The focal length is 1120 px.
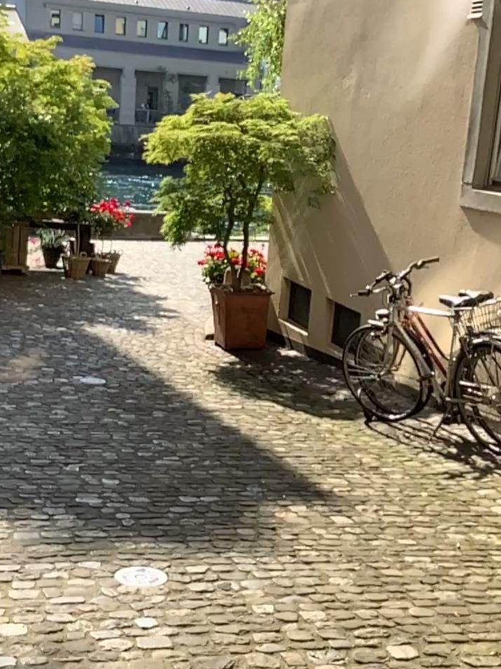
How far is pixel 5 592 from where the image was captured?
3750mm

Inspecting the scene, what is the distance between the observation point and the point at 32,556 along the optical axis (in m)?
4.14

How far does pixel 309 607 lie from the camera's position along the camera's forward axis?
12.6 ft

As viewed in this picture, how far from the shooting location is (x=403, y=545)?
180 inches

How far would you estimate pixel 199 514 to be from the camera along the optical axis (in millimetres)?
4900

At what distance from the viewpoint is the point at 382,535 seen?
4700mm
